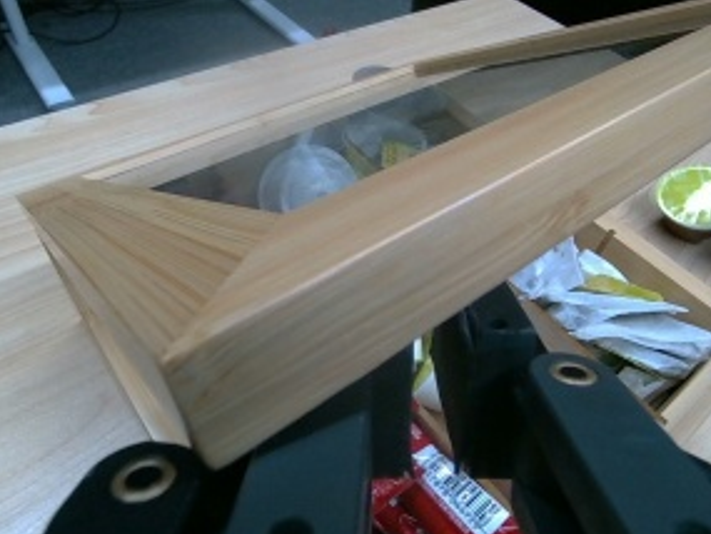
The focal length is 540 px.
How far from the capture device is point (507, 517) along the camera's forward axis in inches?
6.63

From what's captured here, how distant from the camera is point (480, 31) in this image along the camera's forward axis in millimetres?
542

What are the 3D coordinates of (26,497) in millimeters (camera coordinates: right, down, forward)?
(-138, 97, 229)

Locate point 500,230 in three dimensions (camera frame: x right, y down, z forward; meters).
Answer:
(0.021, -0.005, 0.077)

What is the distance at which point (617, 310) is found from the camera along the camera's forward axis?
0.226 meters

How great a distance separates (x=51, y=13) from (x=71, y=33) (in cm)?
15.0

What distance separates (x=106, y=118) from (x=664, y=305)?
0.375m

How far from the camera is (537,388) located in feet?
0.228

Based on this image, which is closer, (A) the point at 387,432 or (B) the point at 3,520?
(A) the point at 387,432

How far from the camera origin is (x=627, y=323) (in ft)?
0.742

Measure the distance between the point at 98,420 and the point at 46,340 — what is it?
55 millimetres

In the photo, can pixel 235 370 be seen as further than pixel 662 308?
No

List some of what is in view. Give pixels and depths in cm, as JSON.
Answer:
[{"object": "lid", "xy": [485, 208], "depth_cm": 7.4}]

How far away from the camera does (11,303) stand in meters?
0.287

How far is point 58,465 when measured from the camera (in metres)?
0.238

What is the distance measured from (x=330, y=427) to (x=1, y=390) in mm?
256

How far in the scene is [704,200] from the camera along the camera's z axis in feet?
1.197

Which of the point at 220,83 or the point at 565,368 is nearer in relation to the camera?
the point at 565,368
